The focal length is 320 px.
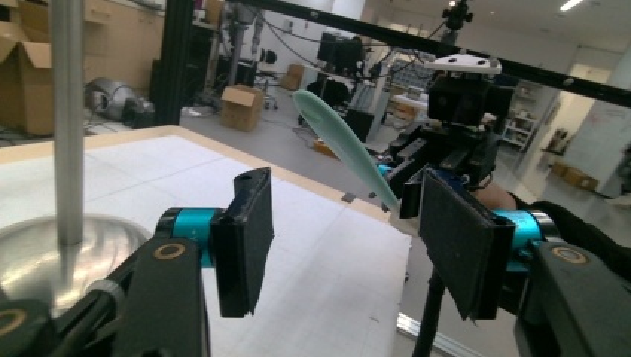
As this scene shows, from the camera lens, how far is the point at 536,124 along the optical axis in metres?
4.421

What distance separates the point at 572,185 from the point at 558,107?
1056mm

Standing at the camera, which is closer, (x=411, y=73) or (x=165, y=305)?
(x=165, y=305)

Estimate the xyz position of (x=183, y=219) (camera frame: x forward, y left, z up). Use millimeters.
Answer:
(80, 33, -10)

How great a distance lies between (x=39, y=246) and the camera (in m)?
0.286

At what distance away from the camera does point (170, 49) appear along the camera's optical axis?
1.314 metres

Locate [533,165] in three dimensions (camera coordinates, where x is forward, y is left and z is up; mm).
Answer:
(4524, -3072, 175)

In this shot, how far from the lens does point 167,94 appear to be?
1.381 meters

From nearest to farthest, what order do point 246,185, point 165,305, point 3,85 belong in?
point 165,305
point 246,185
point 3,85

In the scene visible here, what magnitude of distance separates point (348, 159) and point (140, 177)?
0.414 metres

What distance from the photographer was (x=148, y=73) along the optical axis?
295.2cm

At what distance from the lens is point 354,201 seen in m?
0.616

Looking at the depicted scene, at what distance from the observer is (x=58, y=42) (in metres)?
0.219

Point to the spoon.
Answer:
(338, 146)

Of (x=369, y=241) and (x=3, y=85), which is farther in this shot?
(x=3, y=85)

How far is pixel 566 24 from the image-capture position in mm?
4163

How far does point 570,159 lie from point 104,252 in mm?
5469

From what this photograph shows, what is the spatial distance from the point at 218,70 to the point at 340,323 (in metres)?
3.576
